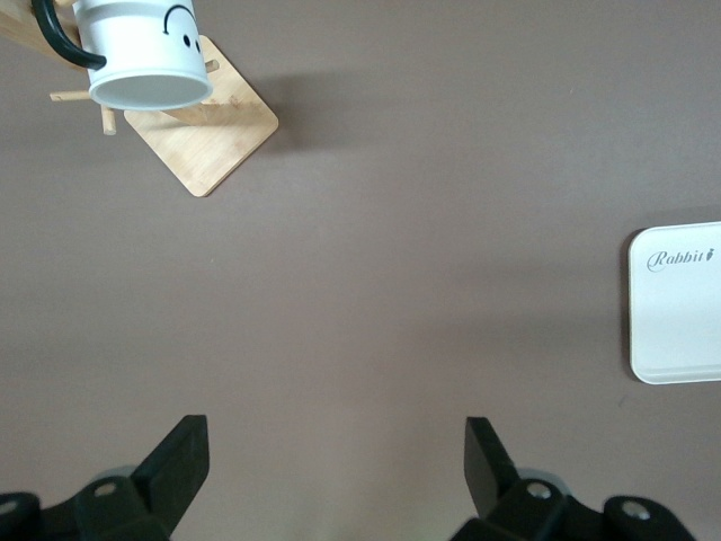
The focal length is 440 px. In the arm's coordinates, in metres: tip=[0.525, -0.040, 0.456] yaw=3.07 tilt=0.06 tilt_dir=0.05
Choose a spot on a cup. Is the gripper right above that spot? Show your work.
Cup: pixel (141, 51)
Going straight down, the gripper lands at: (376, 287)
Offset right in the picture ≈ -0.158 m
Offset up in the picture ≈ 0.213 m
Picture right, in the arm's axes = (cos(yaw), sin(yaw)) = (cos(3.07), sin(3.07)) = (-0.997, 0.072)
Picture up, in the arm's axes = (-sin(yaw), cos(yaw)) = (-0.072, -0.997)
Move = offset right * picture right + offset up * picture up = -0.158 * (-0.997, 0.072) + 0.213 * (-0.072, -0.997) = (0.142, -0.224) m
New position = tip + move = (0.525, -0.040) + (0.142, -0.224) = (0.667, -0.264) m
Distance to move = sqrt(0.142^2 + (-0.224)^2) = 0.265 m
Lined up (within 0.02 m)? 0.265 >= 0.02, so no
